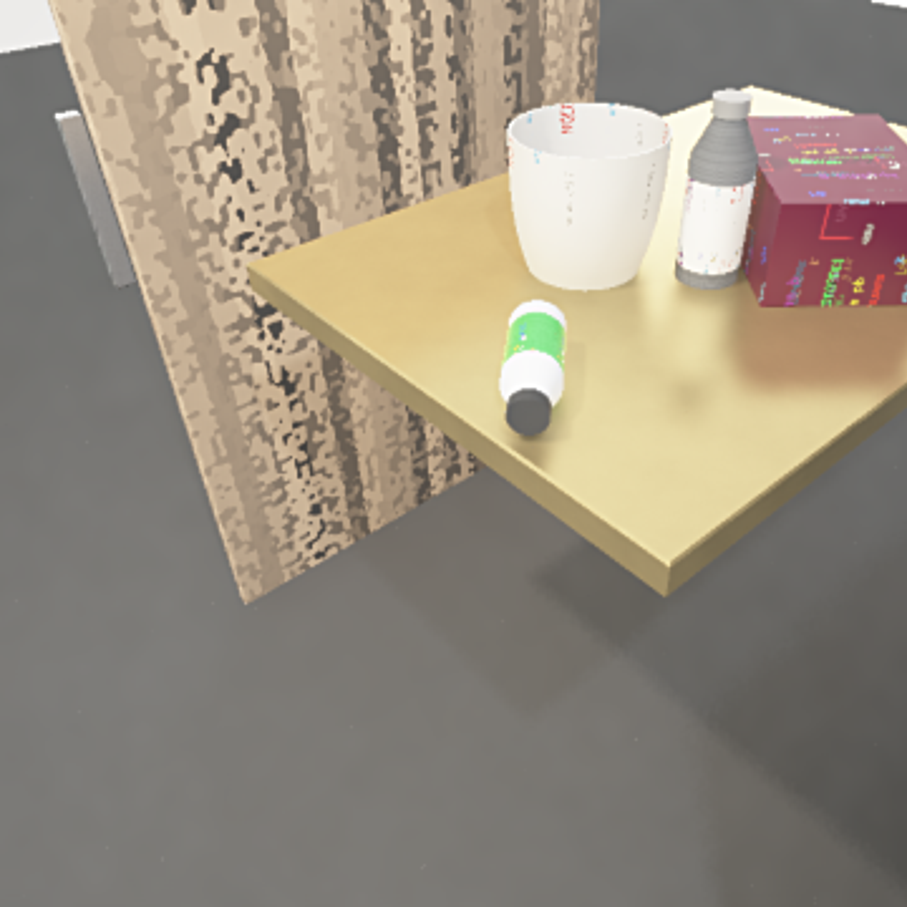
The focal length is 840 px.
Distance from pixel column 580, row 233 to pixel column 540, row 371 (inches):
7
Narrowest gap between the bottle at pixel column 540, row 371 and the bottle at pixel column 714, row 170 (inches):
6
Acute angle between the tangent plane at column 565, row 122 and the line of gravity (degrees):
1
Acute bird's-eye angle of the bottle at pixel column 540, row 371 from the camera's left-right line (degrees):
82
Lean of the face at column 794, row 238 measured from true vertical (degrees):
0
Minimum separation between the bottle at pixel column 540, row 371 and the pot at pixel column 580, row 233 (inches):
3
